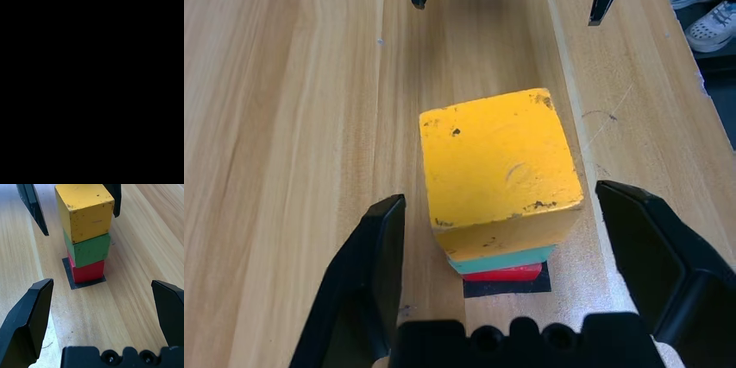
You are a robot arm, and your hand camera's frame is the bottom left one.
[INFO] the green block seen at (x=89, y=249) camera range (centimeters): 18
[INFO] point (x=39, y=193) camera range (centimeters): 33
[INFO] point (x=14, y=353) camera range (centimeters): 7
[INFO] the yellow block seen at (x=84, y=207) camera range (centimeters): 14
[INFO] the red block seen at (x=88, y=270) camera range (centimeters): 21
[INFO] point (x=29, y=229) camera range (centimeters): 28
